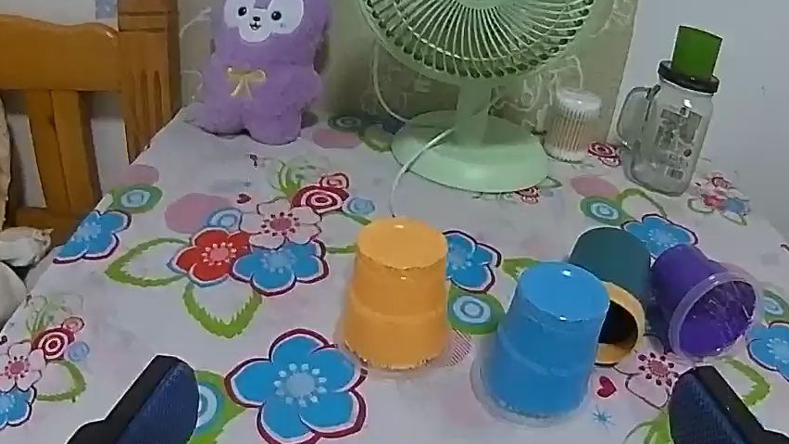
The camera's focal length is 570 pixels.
Operator: With the camera looking straight north, which compass direction, east or west, leads from the blue cup located at column 545, row 339 toward the orange cup located at column 395, row 305?
a. east
b. west
Robot: b.
Operator: Horizontally in the camera view, the space between the orange cup located at column 395, row 305 and the blue cup located at column 545, row 339 lies on which side of the blue cup located at column 545, row 339, left or right?
a. left
b. right
Robot: a.
Operator: If each object's y is its pixel distance from the top edge of the image, which is nearer zero, the blue cup located at column 545, row 339 or the green desk fan?
a. the blue cup
b. the green desk fan
Robot: b.
